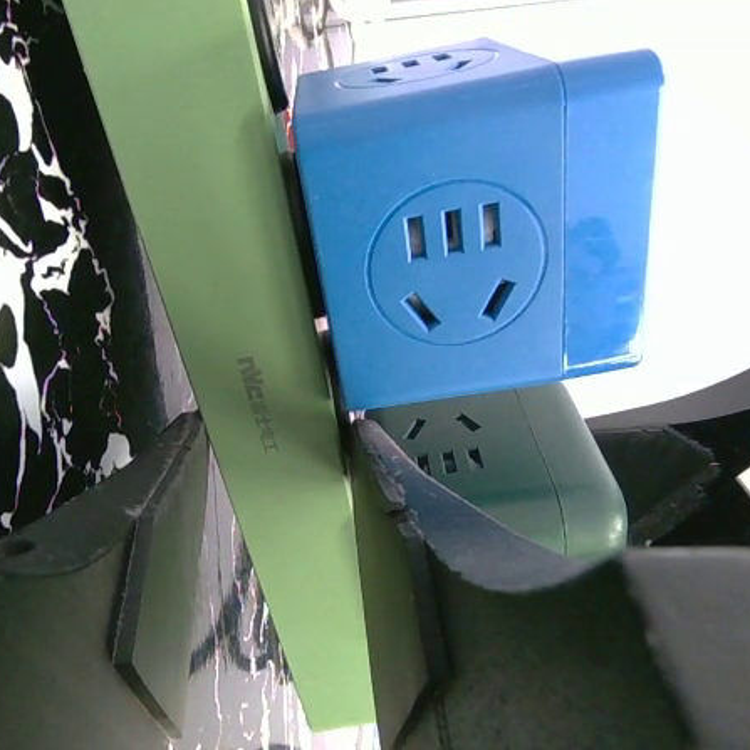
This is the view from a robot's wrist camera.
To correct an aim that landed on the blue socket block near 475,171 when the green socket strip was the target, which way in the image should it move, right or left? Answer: left
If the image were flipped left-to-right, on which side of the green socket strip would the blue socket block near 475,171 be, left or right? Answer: left
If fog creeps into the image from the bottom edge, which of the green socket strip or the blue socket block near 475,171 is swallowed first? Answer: the blue socket block
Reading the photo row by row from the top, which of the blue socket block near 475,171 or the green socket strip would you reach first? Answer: the green socket strip
